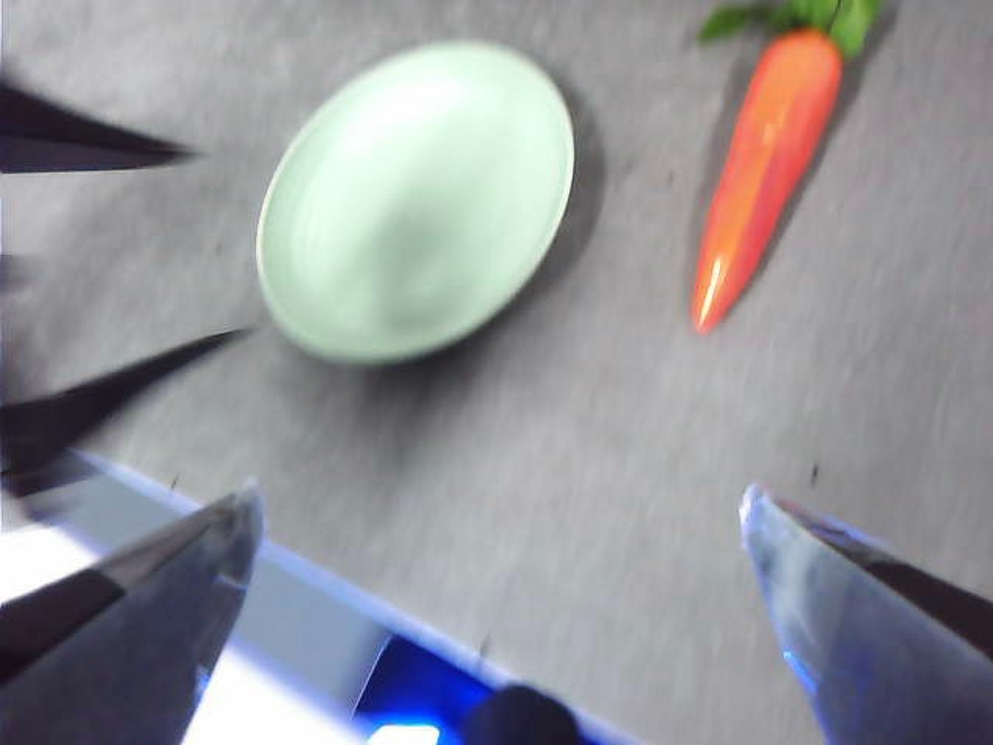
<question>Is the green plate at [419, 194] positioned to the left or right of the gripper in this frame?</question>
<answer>For the green plate at [419, 194], it's left.</answer>
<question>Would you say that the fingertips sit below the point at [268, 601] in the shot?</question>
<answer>No.</answer>
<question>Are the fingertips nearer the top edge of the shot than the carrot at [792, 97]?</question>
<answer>No.</answer>
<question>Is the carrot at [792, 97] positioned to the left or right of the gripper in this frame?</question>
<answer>For the carrot at [792, 97], it's right.</answer>
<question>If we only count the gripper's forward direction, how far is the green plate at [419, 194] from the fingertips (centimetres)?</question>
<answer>32.2cm more.</answer>
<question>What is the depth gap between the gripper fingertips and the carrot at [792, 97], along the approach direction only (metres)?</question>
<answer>0.228m from the fingertips.</answer>
